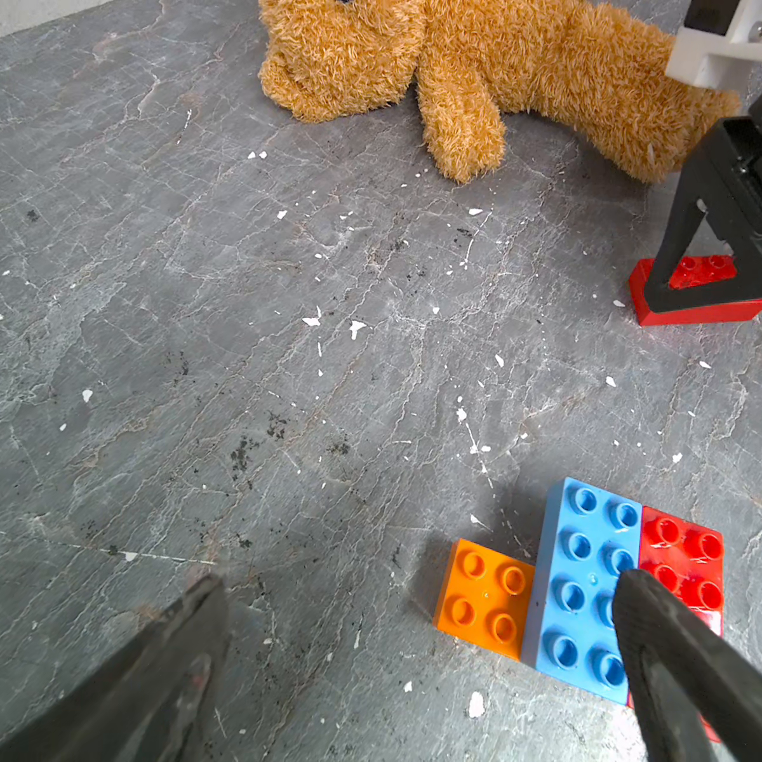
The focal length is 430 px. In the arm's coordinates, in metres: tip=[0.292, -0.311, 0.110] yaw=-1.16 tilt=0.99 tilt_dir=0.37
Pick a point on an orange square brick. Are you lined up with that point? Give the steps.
Orange square brick: pixel (483, 599)
Spot straight below the gripper: (410, 613)
Gap right in the image: about 0.028 m
Gap up in the image: about 0.004 m
Image right, in the arm's axes = (cos(yaw), sin(yaw)) = (cos(-1.16), sin(-1.16)) = (0.399, -0.917)
Image up, in the arm's axes = (-sin(yaw), cos(yaw)) = (0.917, 0.399)
Move = gap right * image right + gap up * image up = 0.028 * (0.399, -0.917) + 0.004 * (0.917, 0.399) = (0.015, -0.024) m
Goal = tip + move = (0.292, -0.311) + (0.015, -0.024) = (0.307, -0.335) m
Length of the move = sqrt(0.015^2 + (-0.024)^2) = 0.028 m
Lined up (within 0.02 m)? 0.028 >= 0.02, so no
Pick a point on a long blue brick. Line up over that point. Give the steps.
Long blue brick: pixel (575, 581)
Spot straight below the gripper: (410, 613)
Gap right in the image: about 0.058 m
Gap up in the image: about 0.008 m
Image right, in the arm's axes = (cos(yaw), sin(yaw)) = (cos(-1.16), sin(-1.16)) = (0.399, -0.917)
Image up, in the arm's axes = (-sin(yaw), cos(yaw)) = (0.917, 0.399)
Move = gap right * image right + gap up * image up = 0.058 * (0.399, -0.917) + 0.008 * (0.917, 0.399) = (0.030, -0.050) m
Goal = tip + move = (0.292, -0.311) + (0.030, -0.050) = (0.322, -0.361) m
Length of the move = sqrt(0.030^2 + (-0.050)^2) = 0.058 m
Lined up to begin with (within 0.02 m)? 0.058 >= 0.02, so no
